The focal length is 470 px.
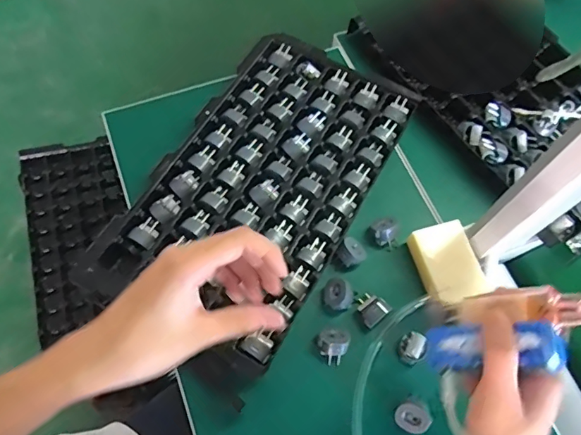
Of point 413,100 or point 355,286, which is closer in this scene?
point 355,286

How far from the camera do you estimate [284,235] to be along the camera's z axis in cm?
46.3

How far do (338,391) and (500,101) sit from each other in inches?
14.47

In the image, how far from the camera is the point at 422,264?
0.451 m

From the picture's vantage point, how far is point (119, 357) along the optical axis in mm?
273

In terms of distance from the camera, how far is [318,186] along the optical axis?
19.15 inches

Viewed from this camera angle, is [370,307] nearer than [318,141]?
Yes

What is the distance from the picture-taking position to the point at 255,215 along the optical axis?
472 millimetres

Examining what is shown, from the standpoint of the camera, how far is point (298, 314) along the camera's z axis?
1.473ft

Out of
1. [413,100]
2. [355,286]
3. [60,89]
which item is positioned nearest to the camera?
[355,286]

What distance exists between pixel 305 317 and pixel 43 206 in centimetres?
55.0

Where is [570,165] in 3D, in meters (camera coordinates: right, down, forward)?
(0.192, -0.036, 0.323)

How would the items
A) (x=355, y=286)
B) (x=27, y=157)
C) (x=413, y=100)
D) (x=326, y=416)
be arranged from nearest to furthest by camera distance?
(x=326, y=416) → (x=355, y=286) → (x=413, y=100) → (x=27, y=157)

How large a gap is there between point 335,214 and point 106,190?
1.629ft

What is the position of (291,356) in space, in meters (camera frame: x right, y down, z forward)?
(0.001, 0.129, 0.437)

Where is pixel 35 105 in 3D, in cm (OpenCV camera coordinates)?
(-86.6, -38.2, 159.8)

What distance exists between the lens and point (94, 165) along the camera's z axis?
81.1cm

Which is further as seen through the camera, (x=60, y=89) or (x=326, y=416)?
(x=60, y=89)

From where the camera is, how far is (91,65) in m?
1.586

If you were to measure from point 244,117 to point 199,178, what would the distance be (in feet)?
0.306

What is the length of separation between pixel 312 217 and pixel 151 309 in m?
0.222

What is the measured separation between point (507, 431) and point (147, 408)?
39.9cm

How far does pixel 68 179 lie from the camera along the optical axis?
2.679 ft
